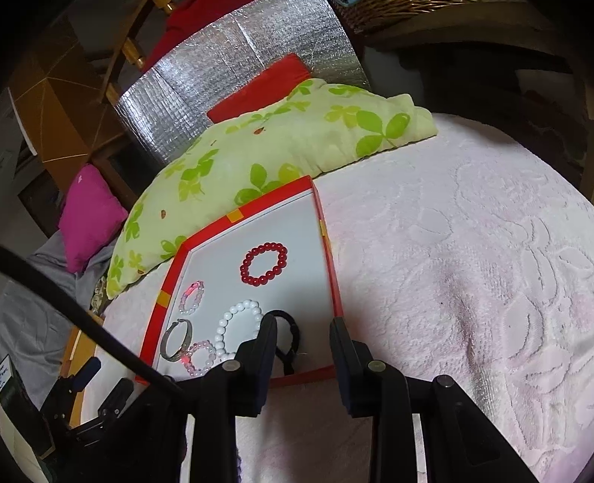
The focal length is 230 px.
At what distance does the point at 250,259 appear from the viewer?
0.947ft

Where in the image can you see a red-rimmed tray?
(323, 239)

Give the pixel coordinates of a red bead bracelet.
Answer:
[264, 263]

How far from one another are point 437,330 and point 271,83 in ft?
2.85

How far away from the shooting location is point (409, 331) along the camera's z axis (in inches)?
5.98

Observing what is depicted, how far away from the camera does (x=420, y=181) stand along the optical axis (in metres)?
0.27

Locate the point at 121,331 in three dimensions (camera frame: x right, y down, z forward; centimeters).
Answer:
(-38.2, 18.3, 36.4)

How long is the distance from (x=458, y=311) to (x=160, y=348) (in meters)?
0.35

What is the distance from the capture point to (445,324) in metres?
0.14

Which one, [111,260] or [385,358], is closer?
[385,358]

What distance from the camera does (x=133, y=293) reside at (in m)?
0.46

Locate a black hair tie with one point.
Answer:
[287,335]

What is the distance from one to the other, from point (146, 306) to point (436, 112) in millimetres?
764

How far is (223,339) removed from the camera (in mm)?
219

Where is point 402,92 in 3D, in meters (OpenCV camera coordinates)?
(0.420, -0.619, 0.723)

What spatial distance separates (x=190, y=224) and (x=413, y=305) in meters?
0.40

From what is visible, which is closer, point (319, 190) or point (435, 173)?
point (435, 173)

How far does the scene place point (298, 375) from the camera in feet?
0.45

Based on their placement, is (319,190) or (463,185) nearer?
(463,185)

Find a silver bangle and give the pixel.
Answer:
(177, 339)

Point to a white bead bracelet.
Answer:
(238,320)

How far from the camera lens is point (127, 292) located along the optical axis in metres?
0.49
